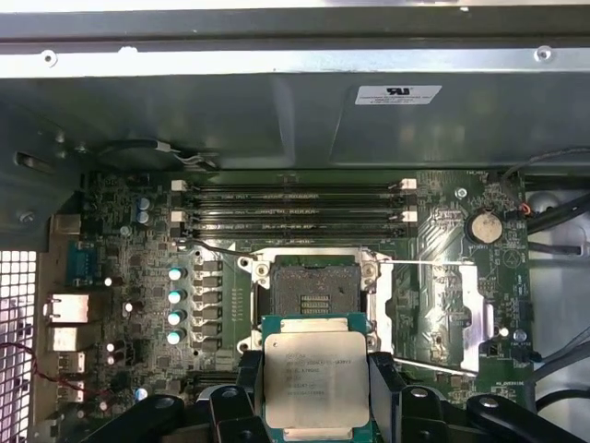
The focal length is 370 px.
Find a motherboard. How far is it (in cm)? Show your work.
Position in the image: (182, 257)
Endpoints: (87, 300), (527, 275)
Size in the image = sqrt((527 - 87)^2 + (300 - 275)^2) = 441 px
Physical size ≈ 28.3 cm
Distance = focal length * physical size / size in the image = 370 * 28.3 / 441 = 23.7 cm
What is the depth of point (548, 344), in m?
0.251
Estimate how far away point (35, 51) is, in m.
0.103
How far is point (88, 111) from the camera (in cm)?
14.7
